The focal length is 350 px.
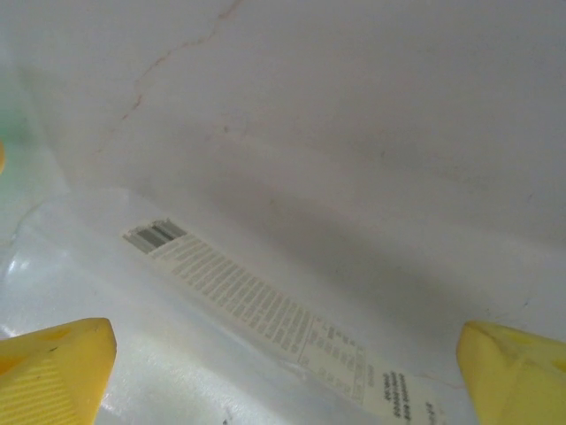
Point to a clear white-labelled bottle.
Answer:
(256, 310)

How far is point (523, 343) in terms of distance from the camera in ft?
0.25

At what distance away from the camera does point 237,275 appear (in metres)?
0.13

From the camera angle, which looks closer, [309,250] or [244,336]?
[244,336]

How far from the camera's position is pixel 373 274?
0.454ft

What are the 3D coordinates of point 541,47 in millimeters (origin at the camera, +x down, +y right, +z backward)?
(-54, 85, -112)

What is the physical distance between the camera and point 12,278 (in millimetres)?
116

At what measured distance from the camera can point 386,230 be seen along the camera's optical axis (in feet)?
0.44

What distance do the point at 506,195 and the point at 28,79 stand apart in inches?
8.34

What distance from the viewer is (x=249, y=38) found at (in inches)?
5.30

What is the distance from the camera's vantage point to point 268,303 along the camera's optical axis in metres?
0.12

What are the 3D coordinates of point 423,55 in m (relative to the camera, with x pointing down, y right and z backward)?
(-0.055, 0.050, -0.121)

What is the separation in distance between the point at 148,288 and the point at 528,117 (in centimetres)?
13.8

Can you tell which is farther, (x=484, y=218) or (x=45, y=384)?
(x=484, y=218)

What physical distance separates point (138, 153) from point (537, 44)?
0.16 metres

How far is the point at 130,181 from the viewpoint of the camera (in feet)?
0.52

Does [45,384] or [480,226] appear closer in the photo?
[45,384]
